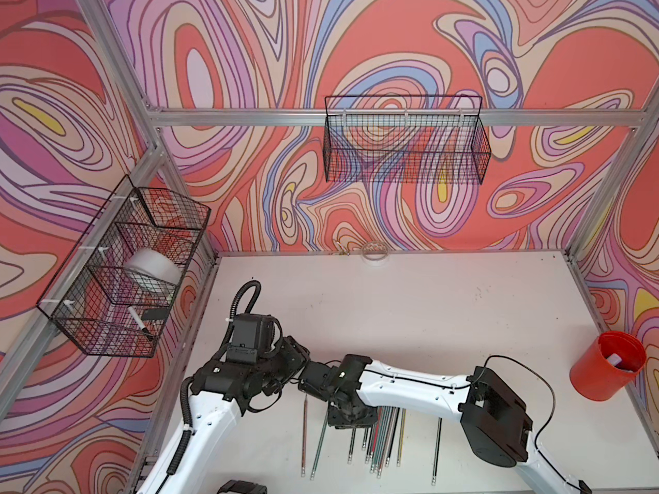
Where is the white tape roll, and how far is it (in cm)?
(154, 263), 75.2 cm
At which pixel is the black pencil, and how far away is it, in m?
(434, 472), 0.814 m
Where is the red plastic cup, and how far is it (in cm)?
(614, 359), 90.6 cm
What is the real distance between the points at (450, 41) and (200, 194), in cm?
76.5
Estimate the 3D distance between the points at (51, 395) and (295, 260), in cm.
70.6
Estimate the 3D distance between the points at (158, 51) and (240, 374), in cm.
73.6
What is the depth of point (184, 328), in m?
1.101
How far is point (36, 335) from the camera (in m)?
0.593
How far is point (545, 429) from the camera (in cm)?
54.9
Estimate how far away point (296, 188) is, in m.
1.085
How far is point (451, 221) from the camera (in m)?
1.178
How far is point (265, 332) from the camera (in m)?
0.623
